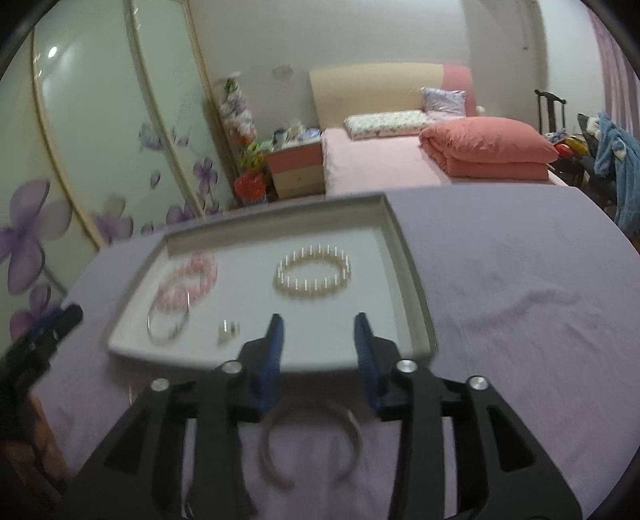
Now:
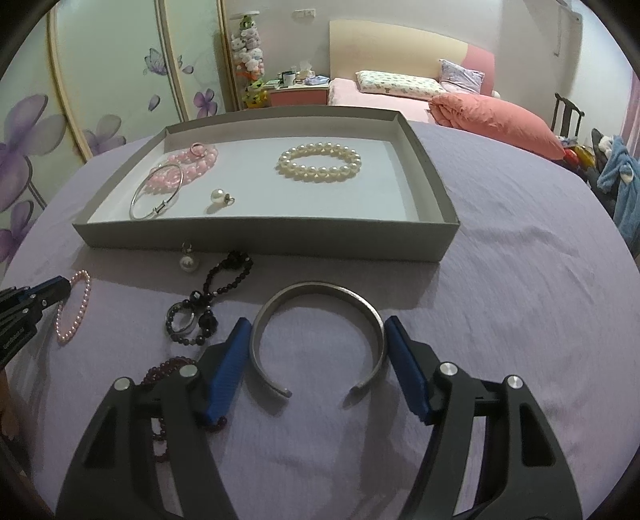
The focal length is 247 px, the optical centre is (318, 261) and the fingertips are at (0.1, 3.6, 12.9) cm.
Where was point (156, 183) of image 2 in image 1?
[166, 303]
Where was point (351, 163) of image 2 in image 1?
[341, 270]
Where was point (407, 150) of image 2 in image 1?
[395, 239]
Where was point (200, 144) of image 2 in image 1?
[201, 254]
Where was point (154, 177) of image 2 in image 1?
[164, 295]
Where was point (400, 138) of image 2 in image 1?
[388, 222]
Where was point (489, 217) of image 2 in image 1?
[481, 298]
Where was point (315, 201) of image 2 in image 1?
[310, 326]
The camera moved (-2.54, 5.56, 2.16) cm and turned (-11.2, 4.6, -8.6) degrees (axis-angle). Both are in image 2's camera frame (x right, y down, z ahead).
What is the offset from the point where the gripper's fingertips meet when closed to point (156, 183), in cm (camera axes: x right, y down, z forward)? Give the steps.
In image 1: (166, 303)
Lens distortion: too large to triangulate
Estimated depth ≈ 21.5 cm
Right of the camera ≈ -17.7 cm
Down from the camera ≈ -8.5 cm
From the fingertips = (right, down, depth) - fingertips = (-17.7, -8.5, 21.5) - (0.1, 3.6, 12.9) = (-17.8, -12.1, 8.6) cm
Would the fingertips close on that exact spot? no
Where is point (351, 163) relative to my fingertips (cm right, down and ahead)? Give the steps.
In image 1: (341, 270)
Lens distortion: too large to triangulate
Estimated depth ≈ 21.5 cm
Right of the camera ≈ 3.0 cm
Down from the camera ≈ -9.1 cm
From the fingertips = (right, down, depth) - fingertips = (3.0, -9.1, 21.5) - (0.1, 3.6, 12.9) = (2.9, -12.7, 8.6) cm
Would the fingertips close on that exact spot? no
